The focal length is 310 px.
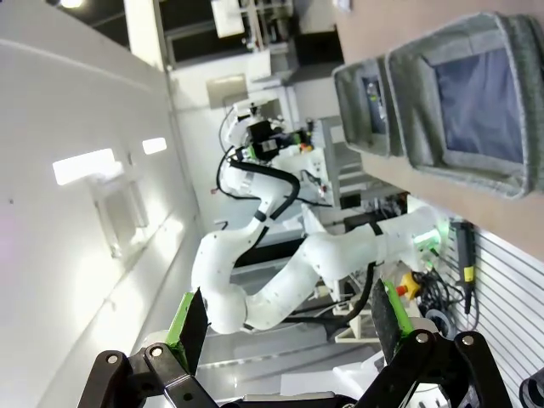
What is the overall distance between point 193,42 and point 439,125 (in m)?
6.070

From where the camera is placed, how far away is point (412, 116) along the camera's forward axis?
0.509m

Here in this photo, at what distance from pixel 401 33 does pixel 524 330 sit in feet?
2.285

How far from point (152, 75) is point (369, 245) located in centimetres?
488.3

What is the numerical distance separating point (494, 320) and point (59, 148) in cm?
262.2

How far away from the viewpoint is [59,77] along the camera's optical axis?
193.7 centimetres

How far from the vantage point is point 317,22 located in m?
3.934

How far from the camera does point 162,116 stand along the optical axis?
4813mm

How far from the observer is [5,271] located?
119.5cm

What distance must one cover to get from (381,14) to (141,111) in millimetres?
3942

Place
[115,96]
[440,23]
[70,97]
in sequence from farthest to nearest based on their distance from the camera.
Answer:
1. [115,96]
2. [70,97]
3. [440,23]

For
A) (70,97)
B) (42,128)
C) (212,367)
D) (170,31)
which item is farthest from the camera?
(170,31)

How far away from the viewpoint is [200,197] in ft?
19.214

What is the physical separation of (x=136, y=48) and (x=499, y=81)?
19.390 feet

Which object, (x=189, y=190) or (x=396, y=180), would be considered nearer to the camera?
(x=396, y=180)

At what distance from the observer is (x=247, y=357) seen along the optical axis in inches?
157.11

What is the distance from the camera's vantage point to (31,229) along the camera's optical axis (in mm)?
1490

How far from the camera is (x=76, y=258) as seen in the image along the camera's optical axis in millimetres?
1913

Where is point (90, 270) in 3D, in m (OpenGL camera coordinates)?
(-1.372, -0.448, -2.067)

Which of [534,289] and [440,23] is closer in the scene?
[440,23]

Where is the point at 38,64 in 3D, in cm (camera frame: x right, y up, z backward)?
(-171.0, 108.6, -163.5)

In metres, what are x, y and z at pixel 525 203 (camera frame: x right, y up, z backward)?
(0.358, 0.012, -0.332)

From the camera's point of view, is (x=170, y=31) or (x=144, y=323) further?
(x=170, y=31)
